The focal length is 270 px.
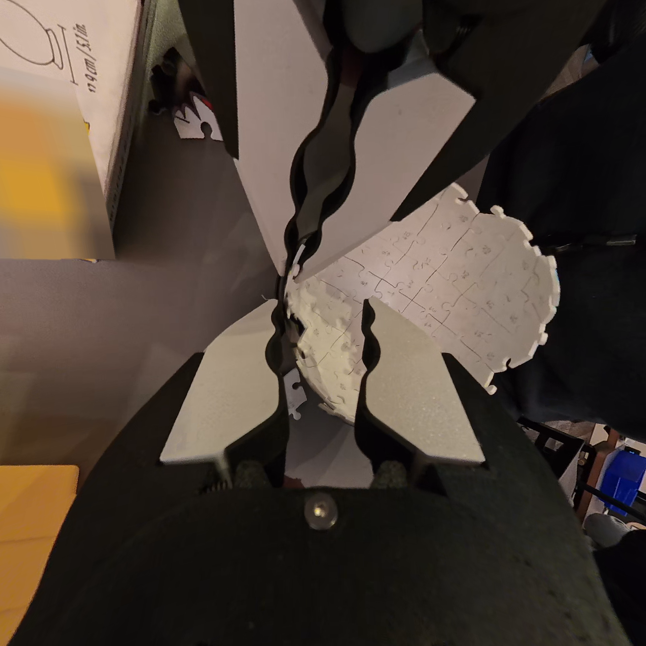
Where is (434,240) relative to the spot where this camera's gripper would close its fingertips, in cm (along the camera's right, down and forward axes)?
(7.2, -4.3, 3.2)

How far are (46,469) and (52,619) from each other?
0.424 feet

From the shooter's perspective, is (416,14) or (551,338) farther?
(551,338)

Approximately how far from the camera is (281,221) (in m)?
0.108

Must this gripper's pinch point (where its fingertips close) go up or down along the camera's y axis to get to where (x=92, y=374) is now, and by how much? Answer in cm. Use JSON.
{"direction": "down", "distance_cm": 3.7}

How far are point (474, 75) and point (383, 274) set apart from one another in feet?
0.455

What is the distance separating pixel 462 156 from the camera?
0.264 ft

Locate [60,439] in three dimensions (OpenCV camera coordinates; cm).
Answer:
(-13.0, 5.8, 13.5)

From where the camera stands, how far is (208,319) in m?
0.161

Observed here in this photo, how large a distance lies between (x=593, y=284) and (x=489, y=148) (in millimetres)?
227

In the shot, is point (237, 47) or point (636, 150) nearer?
point (237, 47)

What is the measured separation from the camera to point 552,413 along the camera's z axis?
31.6 cm

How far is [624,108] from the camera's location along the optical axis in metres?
0.200

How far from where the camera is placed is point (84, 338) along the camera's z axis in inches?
5.19

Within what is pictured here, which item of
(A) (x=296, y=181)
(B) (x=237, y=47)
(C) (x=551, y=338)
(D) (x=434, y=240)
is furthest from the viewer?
(C) (x=551, y=338)

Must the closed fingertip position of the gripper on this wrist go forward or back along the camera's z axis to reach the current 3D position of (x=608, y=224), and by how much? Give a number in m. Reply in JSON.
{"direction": "forward", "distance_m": 0.069}

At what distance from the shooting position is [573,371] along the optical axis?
0.823ft

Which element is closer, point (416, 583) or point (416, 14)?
point (416, 583)

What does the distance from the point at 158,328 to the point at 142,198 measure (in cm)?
6.6

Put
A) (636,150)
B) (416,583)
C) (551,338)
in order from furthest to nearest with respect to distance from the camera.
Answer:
(551,338) → (636,150) → (416,583)

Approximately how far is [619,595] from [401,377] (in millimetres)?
282

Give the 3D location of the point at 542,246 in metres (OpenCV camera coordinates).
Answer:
(0.198, -0.069, 0.244)

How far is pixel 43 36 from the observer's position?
0.248 ft

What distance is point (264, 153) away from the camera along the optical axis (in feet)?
0.288

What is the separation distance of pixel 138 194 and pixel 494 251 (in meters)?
0.186

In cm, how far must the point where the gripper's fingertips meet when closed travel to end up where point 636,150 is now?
25.8

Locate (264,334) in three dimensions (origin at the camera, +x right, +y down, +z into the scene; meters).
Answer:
(-0.021, 0.004, 0.099)
